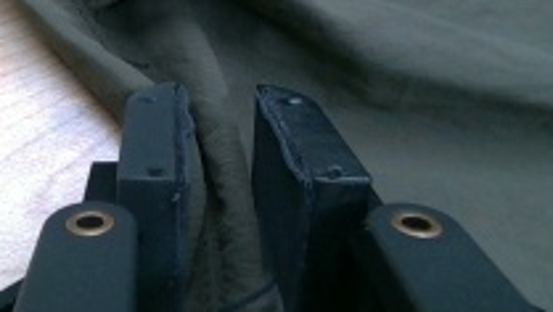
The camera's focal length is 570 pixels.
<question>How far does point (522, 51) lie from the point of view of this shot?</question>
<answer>0.136 metres</answer>
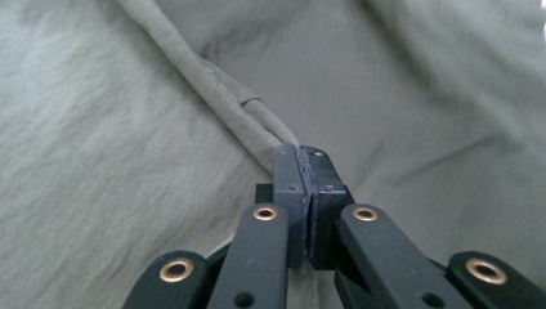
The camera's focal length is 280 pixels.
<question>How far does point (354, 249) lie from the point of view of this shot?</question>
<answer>0.065 metres</answer>
